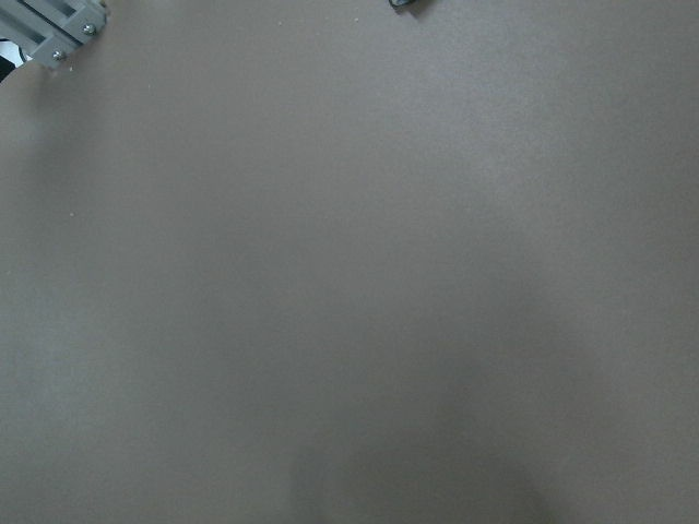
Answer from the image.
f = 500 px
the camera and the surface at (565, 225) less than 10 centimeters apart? No
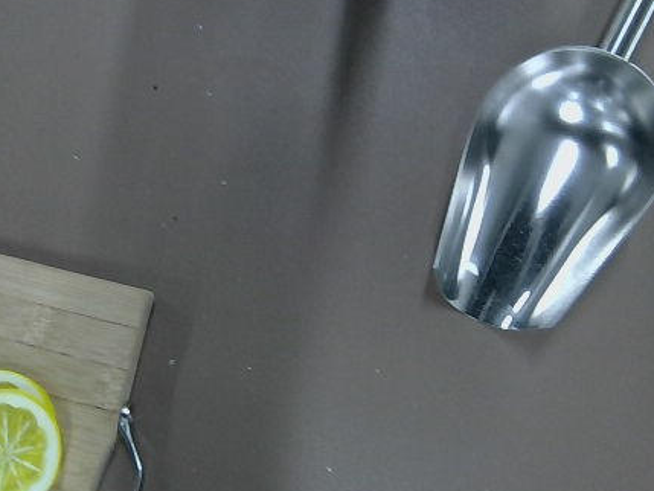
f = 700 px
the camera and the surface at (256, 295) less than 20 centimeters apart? No
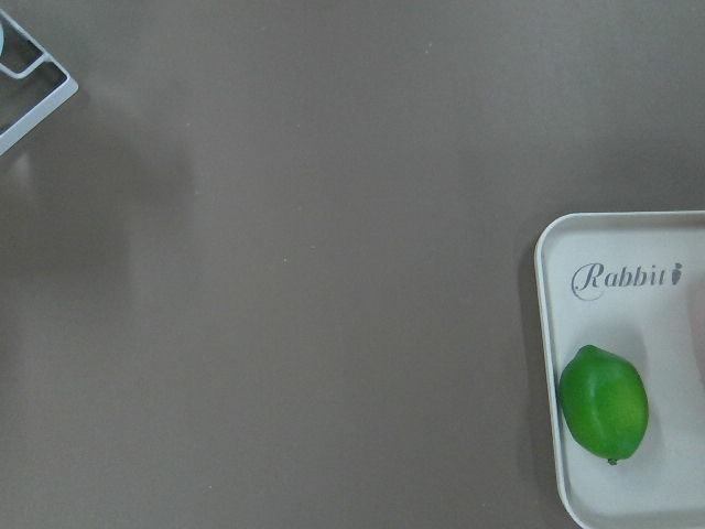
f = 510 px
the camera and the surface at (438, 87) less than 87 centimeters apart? Yes
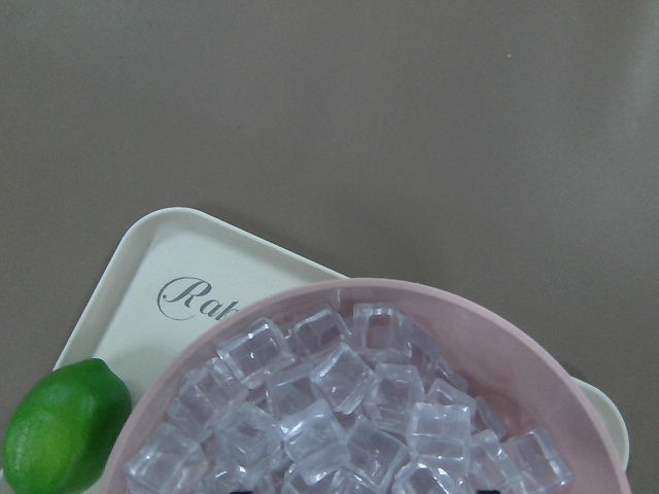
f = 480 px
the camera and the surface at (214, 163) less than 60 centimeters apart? Yes
